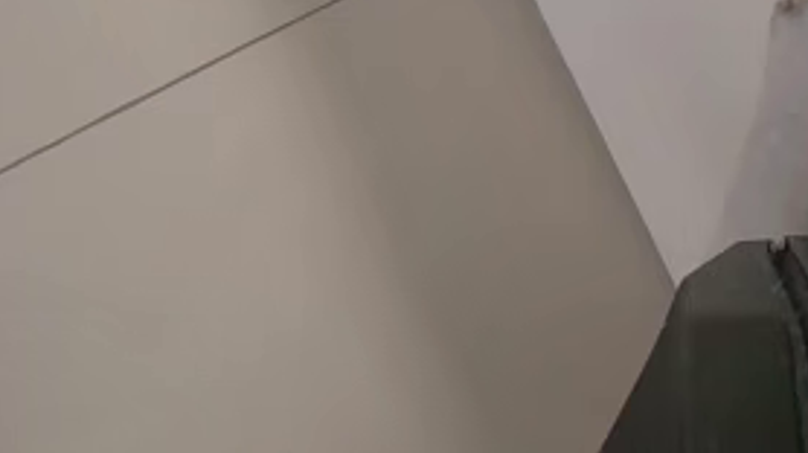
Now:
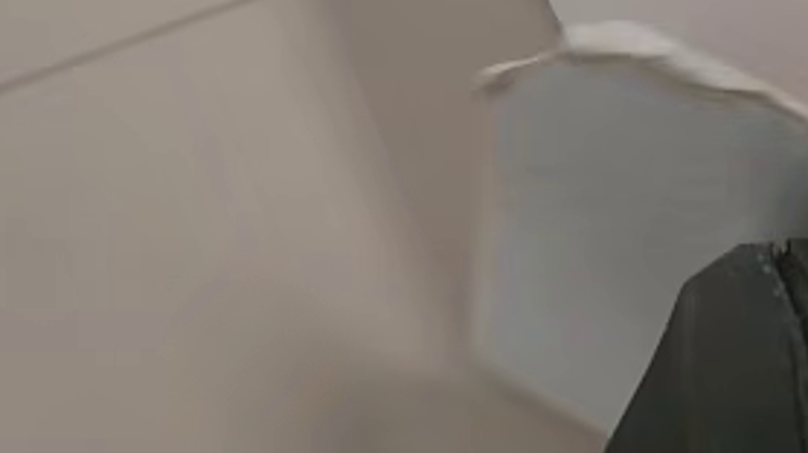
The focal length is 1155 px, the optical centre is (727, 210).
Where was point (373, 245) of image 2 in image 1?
[370, 367]
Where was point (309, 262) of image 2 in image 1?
[298, 396]
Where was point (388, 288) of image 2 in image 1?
[390, 421]
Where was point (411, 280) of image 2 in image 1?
[416, 407]
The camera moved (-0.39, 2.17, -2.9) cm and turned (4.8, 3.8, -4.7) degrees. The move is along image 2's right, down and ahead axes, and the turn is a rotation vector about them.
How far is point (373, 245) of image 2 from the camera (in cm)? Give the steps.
Match in image 1: (370, 367)
Lens distortion: small
Corrected for the turn = (370, 367) rotated by (-4.8, -3.8, 4.7) degrees = (262, 437)
Shift in y = 437 − 245 = 192 px
Pixels from centre = 437 − 210 = 227 px
Depth = (focal length × move down − pixels from centre × move ahead) ÷ shift = (1155 × 2.17 − 227 × (-2.9)) ÷ 192 = (2506.35 − (-658.3)) ÷ 192 = 3164.65 ÷ 192 = 16.5 cm
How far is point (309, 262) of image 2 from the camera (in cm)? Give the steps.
Match in image 1: (298, 396)
Lens distortion: small
Corrected for the turn = (298, 396) rotated by (-4.8, -3.8, 4.7) degrees = (182, 463)
Shift in y = 463 − 262 = 201 px
Pixels from centre = 463 − 210 = 253 px
Depth = (focal length × move down − pixels from centre × move ahead) ÷ shift = (1155 × 2.17 − 253 × (-2.9)) ÷ 201 = (2506.35 − (-733.7)) ÷ 201 = 3240.05 ÷ 201 = 16.1 cm
